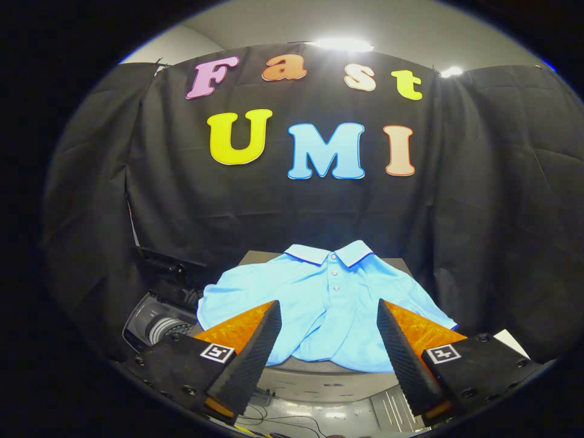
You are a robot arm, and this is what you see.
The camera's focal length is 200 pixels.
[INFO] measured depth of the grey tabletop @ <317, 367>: 0.168 m
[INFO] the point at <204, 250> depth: 0.960 m
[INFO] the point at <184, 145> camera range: 0.803 m
